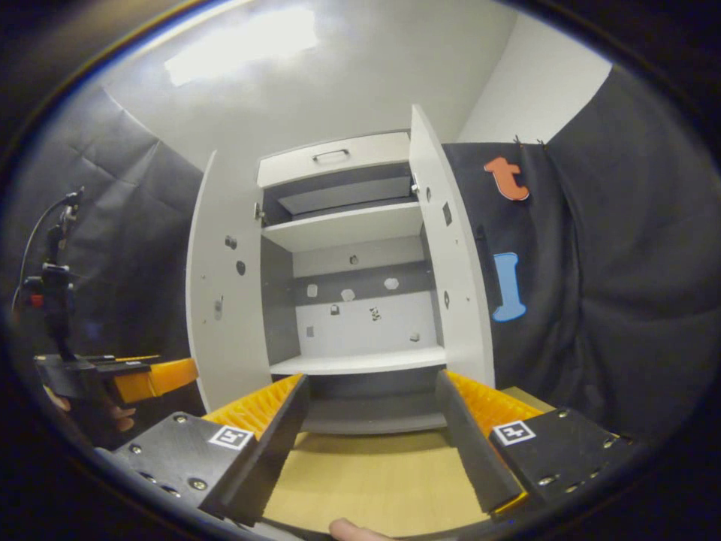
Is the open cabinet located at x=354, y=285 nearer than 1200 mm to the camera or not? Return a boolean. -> True
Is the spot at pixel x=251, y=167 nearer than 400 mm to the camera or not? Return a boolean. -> False
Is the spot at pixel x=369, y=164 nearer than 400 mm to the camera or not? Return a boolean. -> False
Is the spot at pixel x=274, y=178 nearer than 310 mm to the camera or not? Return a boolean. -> False
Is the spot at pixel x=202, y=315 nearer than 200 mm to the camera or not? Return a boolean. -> False
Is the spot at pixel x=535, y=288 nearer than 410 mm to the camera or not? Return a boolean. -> False
